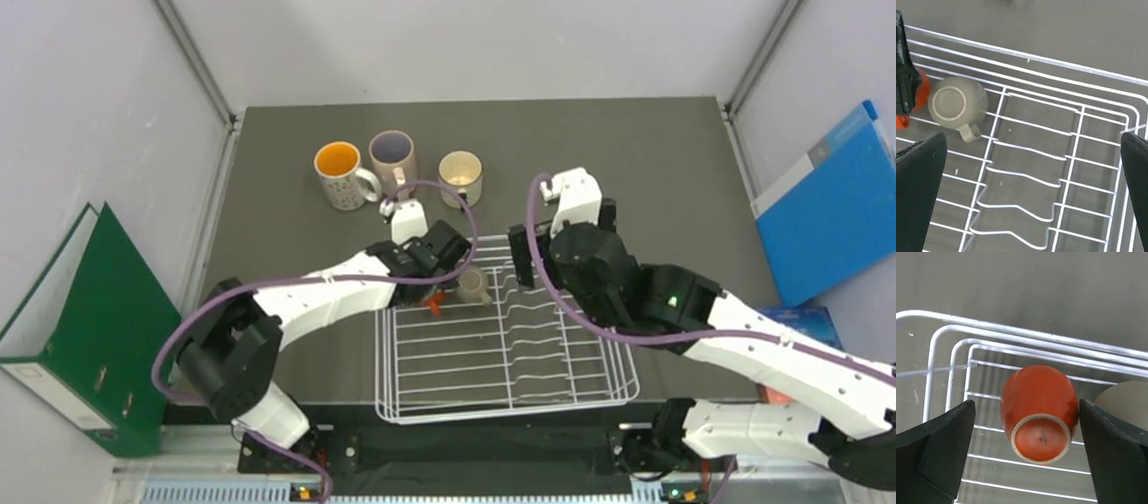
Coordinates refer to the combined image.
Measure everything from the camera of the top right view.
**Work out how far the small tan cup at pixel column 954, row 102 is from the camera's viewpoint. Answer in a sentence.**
The range from the camera to the small tan cup at pixel column 954, row 102 is 33.3 centimeters.

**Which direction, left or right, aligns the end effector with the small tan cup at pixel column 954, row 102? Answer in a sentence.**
Horizontally, the small tan cup at pixel column 954, row 102 is offset from the gripper to the left.

